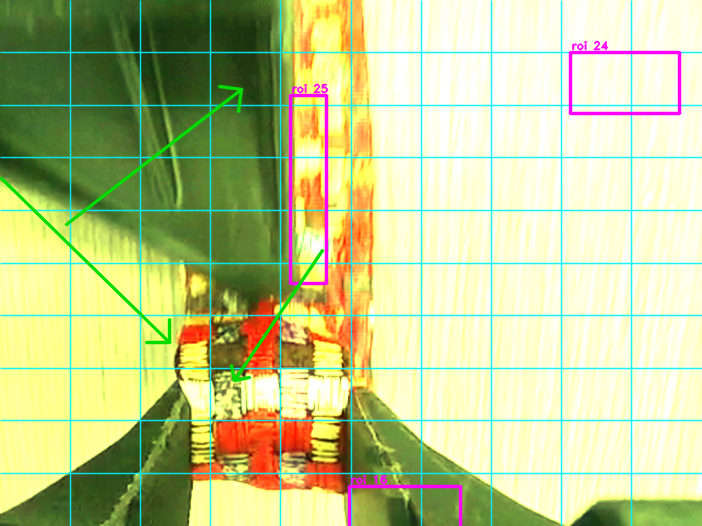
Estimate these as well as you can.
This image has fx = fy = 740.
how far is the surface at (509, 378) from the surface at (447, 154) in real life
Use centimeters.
~6.1 cm

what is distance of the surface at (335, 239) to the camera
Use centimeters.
~16.9 cm

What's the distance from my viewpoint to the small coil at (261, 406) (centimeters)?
~13.7 cm

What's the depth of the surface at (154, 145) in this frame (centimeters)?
~12.3 cm

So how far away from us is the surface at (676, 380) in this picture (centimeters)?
~20.3 cm

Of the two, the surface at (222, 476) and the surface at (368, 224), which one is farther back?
the surface at (368, 224)

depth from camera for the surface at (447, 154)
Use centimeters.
~18.0 cm

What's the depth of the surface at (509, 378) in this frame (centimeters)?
~19.5 cm

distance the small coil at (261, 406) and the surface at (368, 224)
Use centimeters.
~5.5 cm

